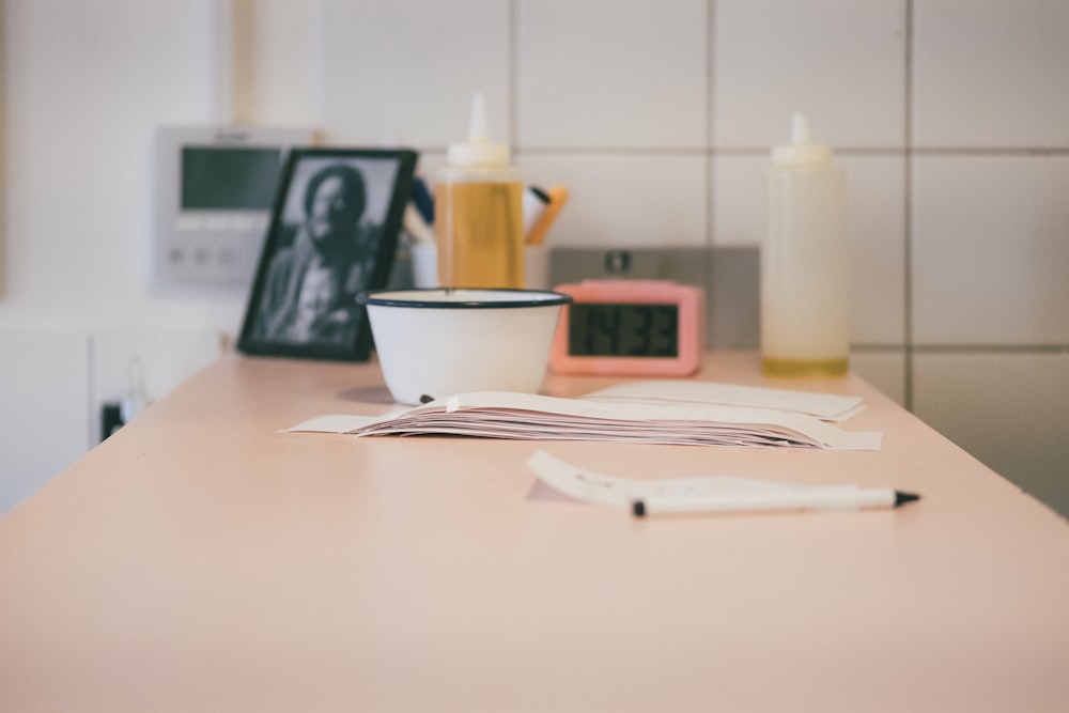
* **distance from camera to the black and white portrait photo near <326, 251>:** 141.5 centimeters
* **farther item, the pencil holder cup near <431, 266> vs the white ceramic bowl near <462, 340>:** the pencil holder cup
